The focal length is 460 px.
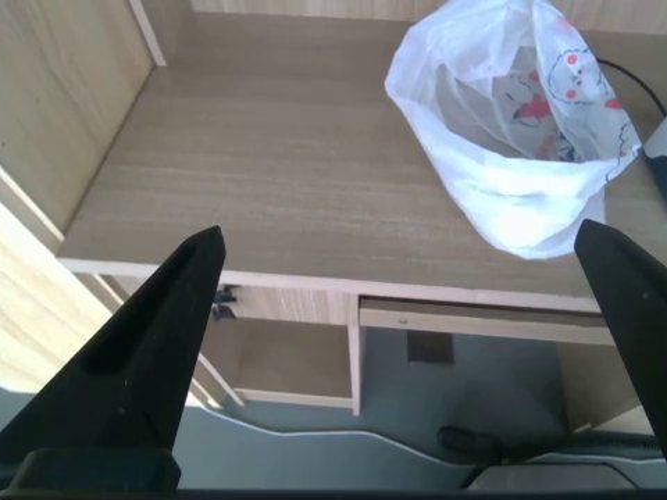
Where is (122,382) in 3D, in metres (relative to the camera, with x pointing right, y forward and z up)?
(-0.036, 0.080, -0.023)

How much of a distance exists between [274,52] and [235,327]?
0.563m

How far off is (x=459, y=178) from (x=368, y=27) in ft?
1.301

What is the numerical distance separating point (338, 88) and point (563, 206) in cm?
34.9

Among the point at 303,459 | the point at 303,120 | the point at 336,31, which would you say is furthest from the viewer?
the point at 303,459

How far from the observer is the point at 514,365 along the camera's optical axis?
1.136 metres

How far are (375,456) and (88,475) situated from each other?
106.9 centimetres

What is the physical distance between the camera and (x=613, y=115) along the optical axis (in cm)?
50.5

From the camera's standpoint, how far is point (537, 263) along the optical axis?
475 millimetres

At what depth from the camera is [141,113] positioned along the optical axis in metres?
0.619

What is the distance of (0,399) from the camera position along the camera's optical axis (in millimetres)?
1176

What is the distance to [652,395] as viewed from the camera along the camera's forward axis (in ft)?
0.301

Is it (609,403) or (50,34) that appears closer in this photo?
(50,34)

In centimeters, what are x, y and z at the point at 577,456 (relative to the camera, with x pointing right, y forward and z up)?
(55.5, 101.5, -47.0)

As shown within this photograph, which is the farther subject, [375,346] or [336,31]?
[375,346]

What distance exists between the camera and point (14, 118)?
44.3 centimetres

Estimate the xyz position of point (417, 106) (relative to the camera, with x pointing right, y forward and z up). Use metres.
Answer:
(0.087, 0.478, 0.148)

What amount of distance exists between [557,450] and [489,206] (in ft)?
2.792

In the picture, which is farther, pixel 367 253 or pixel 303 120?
pixel 303 120

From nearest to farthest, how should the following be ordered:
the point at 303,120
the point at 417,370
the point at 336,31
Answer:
the point at 303,120
the point at 336,31
the point at 417,370

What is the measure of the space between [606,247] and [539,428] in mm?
1109

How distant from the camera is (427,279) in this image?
46.7 centimetres

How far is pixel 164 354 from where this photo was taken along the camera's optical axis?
0.093 m
